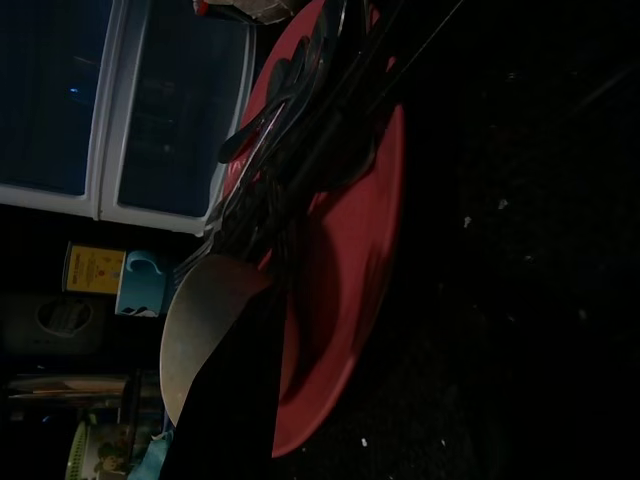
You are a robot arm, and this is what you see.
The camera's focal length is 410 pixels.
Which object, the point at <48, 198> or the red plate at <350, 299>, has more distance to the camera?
The point at <48, 198> is the farther one.
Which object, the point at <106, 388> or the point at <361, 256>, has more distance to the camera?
The point at <106, 388> is the farther one.
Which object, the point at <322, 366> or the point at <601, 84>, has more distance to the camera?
The point at <322, 366> is the farther one.
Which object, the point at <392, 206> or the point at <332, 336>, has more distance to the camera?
The point at <332, 336> is the farther one.
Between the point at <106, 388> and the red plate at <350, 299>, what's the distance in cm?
Straight line: 50.4 centimeters.
